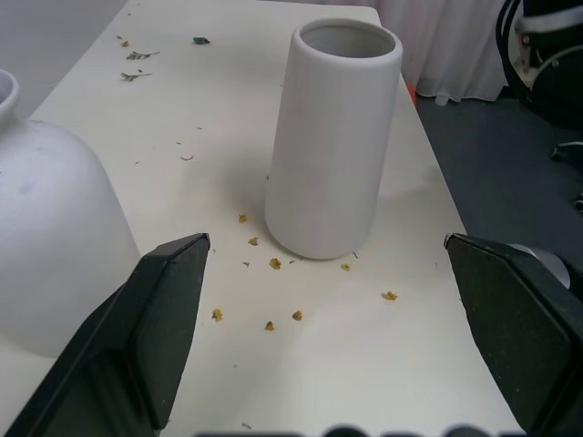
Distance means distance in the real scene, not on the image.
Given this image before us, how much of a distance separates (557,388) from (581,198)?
68.35 inches

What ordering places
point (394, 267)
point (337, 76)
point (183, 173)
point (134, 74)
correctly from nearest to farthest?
point (337, 76) → point (394, 267) → point (183, 173) → point (134, 74)

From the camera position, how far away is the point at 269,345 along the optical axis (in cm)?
21.0

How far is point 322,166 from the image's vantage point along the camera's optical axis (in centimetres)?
19.4

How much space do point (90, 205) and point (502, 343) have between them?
0.156 m

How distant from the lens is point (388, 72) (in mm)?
166

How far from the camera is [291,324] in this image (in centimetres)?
21.9

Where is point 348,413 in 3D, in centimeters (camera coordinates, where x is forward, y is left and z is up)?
(18.8, -2.9, -10.2)

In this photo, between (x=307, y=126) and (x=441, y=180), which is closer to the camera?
(x=307, y=126)

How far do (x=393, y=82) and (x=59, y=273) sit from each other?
176 millimetres

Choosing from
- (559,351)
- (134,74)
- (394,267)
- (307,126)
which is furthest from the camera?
(134,74)

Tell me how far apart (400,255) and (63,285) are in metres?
0.207

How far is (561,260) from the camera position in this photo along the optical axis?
1.236ft

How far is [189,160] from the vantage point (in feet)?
1.020

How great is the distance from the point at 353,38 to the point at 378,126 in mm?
55

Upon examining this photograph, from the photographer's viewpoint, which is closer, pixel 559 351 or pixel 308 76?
pixel 559 351

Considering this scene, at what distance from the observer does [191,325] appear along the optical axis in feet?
0.278

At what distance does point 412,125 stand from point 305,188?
0.219 metres

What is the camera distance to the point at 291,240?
0.240 meters

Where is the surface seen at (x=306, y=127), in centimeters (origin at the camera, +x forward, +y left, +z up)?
(18.5, -0.7, 4.9)

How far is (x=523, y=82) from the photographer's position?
259 millimetres

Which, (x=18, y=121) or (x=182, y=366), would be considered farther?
(x=18, y=121)

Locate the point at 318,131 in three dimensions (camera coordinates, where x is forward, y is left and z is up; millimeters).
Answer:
(182, -13, 46)
